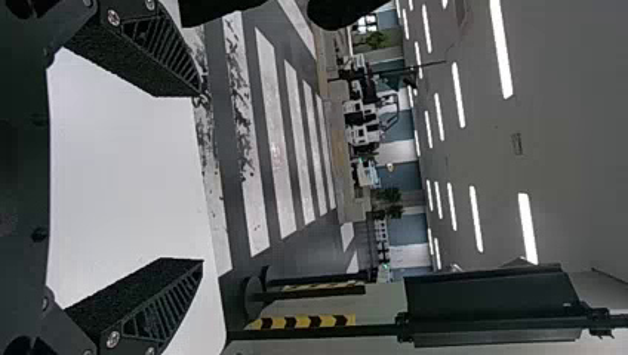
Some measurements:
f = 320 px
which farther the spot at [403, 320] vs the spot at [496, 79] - The spot at [496, 79]
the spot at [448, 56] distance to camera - 647 cm
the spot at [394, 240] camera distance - 1242 cm
